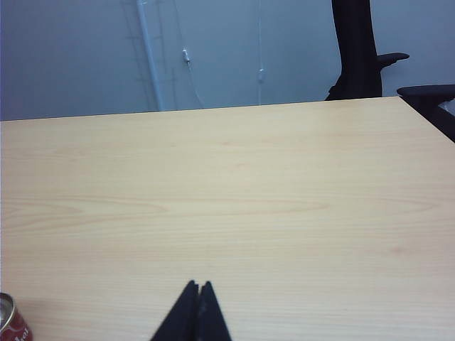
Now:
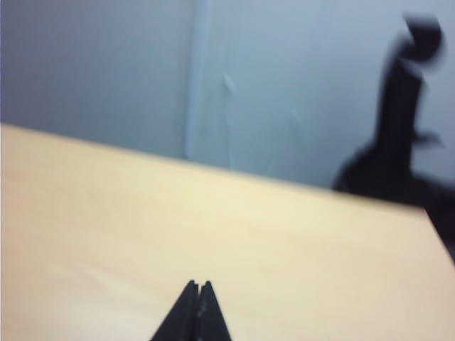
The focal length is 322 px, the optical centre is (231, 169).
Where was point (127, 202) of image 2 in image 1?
[82, 144]
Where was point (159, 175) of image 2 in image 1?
[113, 120]
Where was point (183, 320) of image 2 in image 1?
on the gripper
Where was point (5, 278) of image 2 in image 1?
out of view
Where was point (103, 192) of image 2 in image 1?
[55, 142]
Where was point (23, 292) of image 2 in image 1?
out of view
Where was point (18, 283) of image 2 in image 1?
out of view
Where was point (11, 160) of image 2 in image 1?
out of view
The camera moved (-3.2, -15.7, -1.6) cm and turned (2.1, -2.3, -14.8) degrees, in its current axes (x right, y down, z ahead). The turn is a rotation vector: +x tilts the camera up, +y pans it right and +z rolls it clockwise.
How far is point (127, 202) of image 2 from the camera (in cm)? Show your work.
Same point in image 1: (82, 144)
Lens distortion: small
Corrected for the turn = (82, 144) rotated by (-2.1, 2.3, 14.8) degrees = (107, 121)
Disparity in y = 121 - 202 = -81 px
Pixels from centre = 121 - 169 = -48 px
Depth = (focal length * move down - pixels from centre * move ahead) / disparity = (322 * (-15.7) - (-48) * (-1.6)) / (-81) = (-5055.4 - 76.8) / (-81) = -5132.2 / (-81) = 63.4 cm
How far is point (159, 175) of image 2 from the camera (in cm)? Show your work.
Same point in image 1: (113, 120)
Lens distortion: small
Corrected for the turn = (113, 120) rotated by (-2.1, 2.3, 14.8) degrees = (143, 106)
Disparity in y = 106 - 175 = -69 px
Pixels from centre = 106 - 169 = -63 px
Depth = (focal length * move down - pixels from centre * move ahead) / disparity = (322 * (-15.7) - (-63) * (-1.6)) / (-69) = (-5055.4 - 100.8) / (-69) = -5156.2 / (-69) = 74.7 cm
